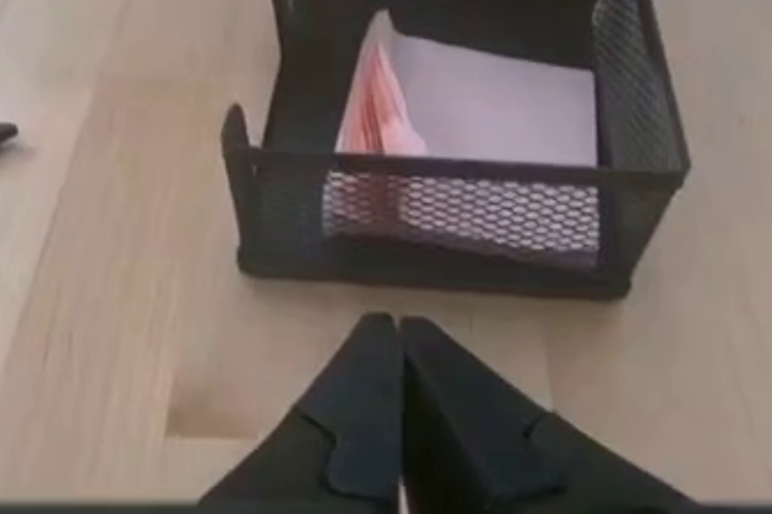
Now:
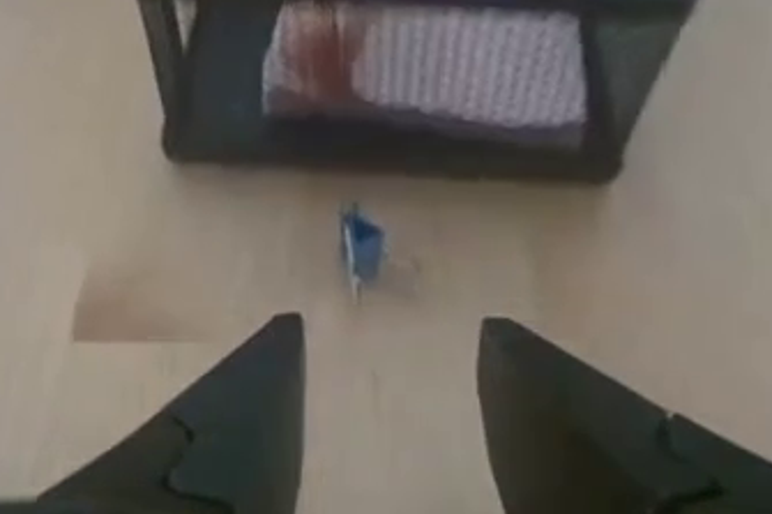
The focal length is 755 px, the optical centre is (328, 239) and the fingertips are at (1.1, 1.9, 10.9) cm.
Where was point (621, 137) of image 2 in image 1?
[630, 261]
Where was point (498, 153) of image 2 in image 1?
[525, 272]
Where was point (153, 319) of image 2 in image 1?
[231, 418]
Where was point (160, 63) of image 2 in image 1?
[238, 201]
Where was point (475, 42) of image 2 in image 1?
[503, 192]
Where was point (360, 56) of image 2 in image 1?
[406, 196]
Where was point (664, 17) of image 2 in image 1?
[663, 186]
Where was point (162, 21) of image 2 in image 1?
[242, 176]
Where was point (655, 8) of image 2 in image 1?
[655, 180]
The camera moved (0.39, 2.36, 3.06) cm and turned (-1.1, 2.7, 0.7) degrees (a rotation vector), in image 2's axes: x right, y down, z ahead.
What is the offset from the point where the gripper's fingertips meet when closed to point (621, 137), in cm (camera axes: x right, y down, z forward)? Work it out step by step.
In image 1: (630, 261)
Lens distortion: small
Without the rotation = (630, 261) rotated by (1.1, -2.7, -0.7) degrees = (590, 243)
Shift in y = 243 − 137 = 106 px
Pixels from centre = 243 − 239 = 4 px
Depth = (focal length × move down − pixels from centre × move ahead) ÷ shift = (755 × 2.36 − 4 × 3.06) ÷ 106 = (1781.8 − 12.24) ÷ 106 = 1769.56 ÷ 106 = 16.7 cm
Right of the camera = (x − centre x) × depth ÷ focal length = (621 − 328) × 16.7 ÷ 755 = 6.5 cm
Down from the camera = (y − centre y) × depth ÷ focal length = (137 − 239) × 16.7 ÷ 755 = -2.3 cm
Offset = (right, down, depth) − fingertips = (6.5, -2.3, 16.7) − (1.1, 1.9, 10.9) = (5.4, -4.2, 5.8) cm
Between the fingers? no
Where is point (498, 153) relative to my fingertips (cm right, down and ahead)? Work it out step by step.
In image 1: (525, 272)
Lens distortion: small
Without the rotation = (525, 272) rotated by (1.1, -2.7, -0.7) degrees = (488, 255)
Shift in y = 255 − 153 = 102 px
Pixels from centre = 255 − 239 = 16 px
Depth = (focal length × move down − pixels from centre × move ahead) ÷ shift = (755 × 2.36 − 16 × 3.06) ÷ 102 = (1781.8 − 48.96) ÷ 102 = 1732.84 ÷ 102 = 17.0 cm
Right of the camera = (x − centre x) × depth ÷ focal length = (498 − 328) × 17.0 ÷ 755 = 3.8 cm
Down from the camera = (y − centre y) × depth ÷ focal length = (153 − 239) × 17.0 ÷ 755 = -1.9 cm
Offset = (right, down, depth) − fingertips = (3.8, -1.9, 17.0) − (1.1, 1.9, 10.9) = (2.7, -3.8, 6.1) cm
Between the fingers? no
